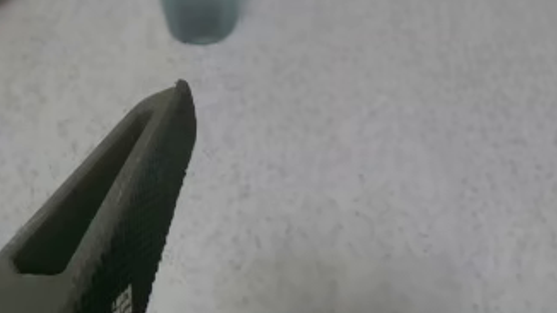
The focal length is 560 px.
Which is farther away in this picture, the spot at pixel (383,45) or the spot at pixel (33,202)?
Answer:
the spot at pixel (383,45)
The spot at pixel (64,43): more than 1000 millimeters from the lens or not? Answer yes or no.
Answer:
no
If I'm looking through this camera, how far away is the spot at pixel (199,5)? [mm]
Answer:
534 millimeters
